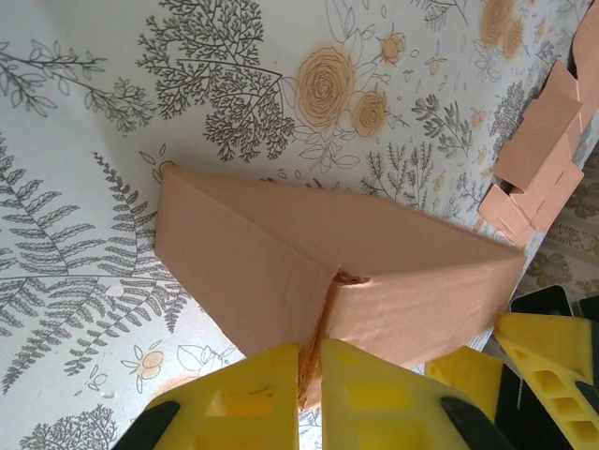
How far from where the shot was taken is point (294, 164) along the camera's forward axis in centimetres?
19.6

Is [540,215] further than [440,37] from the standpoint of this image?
Yes

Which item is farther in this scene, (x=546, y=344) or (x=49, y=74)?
(x=546, y=344)

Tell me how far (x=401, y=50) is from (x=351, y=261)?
0.165 metres

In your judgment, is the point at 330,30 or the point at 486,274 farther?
the point at 330,30

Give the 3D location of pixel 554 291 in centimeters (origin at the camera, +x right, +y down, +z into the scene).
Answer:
(17.6, 4.6, 25.2)

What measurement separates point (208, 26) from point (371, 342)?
0.130m

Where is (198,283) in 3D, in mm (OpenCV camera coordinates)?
(-39, 22, 138)

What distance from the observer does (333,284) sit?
9.3 cm

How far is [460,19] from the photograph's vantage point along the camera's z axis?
241mm

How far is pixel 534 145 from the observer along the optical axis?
0.357 meters

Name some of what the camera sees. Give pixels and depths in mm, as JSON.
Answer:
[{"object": "paper box", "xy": [281, 253], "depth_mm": 104}]

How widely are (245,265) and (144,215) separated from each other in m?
0.063

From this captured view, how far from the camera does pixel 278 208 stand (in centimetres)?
14.1

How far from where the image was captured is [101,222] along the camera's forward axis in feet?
0.470

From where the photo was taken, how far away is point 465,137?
12.10 inches

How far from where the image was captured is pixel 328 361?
0.257 ft

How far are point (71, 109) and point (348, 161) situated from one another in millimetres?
146
